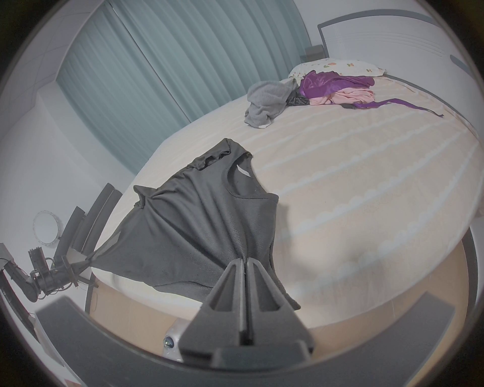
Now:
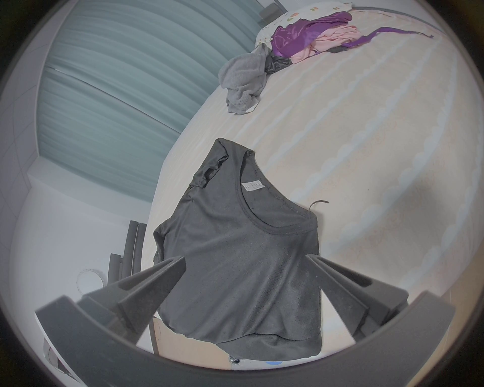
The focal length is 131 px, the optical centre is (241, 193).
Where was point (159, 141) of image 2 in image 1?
[168, 121]
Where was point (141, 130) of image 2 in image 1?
[157, 103]
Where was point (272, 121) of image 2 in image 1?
[275, 140]
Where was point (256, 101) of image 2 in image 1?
[269, 122]
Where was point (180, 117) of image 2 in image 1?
[196, 108]
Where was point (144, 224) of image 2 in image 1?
[120, 192]
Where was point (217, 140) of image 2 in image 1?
[225, 139]
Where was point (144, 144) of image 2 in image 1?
[153, 117]
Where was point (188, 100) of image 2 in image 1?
[210, 96]
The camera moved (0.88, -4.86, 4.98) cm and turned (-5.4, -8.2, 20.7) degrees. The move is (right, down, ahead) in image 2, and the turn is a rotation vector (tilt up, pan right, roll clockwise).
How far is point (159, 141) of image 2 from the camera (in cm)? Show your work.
Same point in image 1: (168, 121)
Lens distortion: too large to triangulate
Depth ≈ 145.7 cm
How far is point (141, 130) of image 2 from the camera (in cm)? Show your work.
Same point in image 1: (157, 103)
Lens distortion: too large to triangulate
Depth ≈ 126.8 cm
